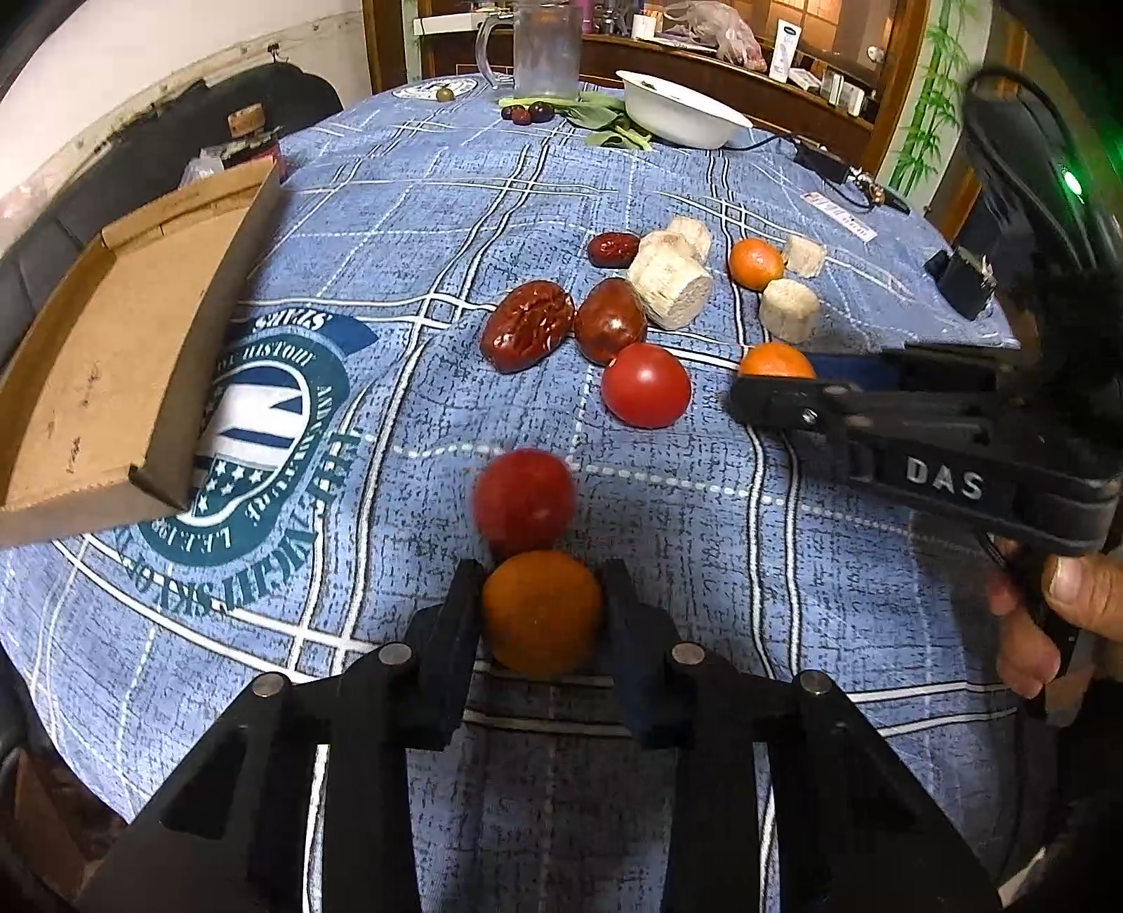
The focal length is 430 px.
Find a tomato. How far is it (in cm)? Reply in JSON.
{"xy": [645, 385], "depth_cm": 14.2}
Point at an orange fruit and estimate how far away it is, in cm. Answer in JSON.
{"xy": [540, 597], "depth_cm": 10.2}
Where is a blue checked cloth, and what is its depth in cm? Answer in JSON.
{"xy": [356, 410], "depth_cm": 14.6}
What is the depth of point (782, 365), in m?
0.144
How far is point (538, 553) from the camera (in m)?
0.111
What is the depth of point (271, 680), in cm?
6.4
